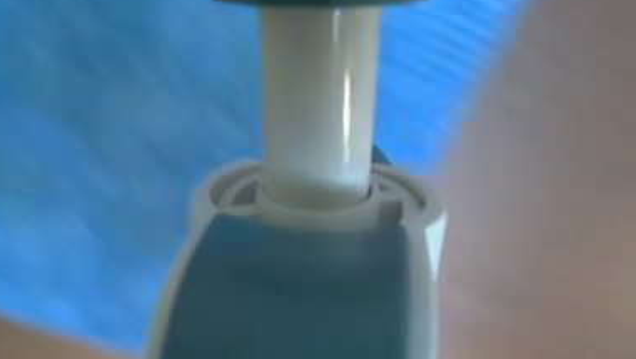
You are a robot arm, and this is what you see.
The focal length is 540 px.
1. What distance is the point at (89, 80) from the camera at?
approximately 281 mm
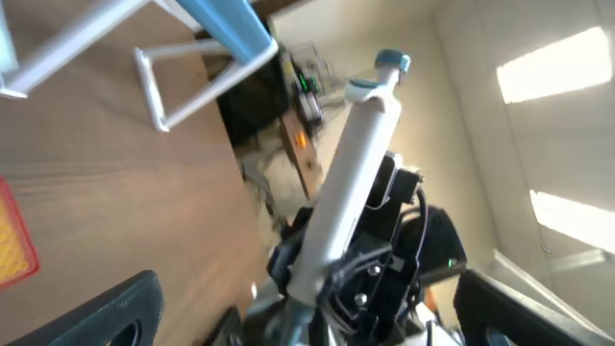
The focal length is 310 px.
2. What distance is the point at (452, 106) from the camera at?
approximately 3772 mm
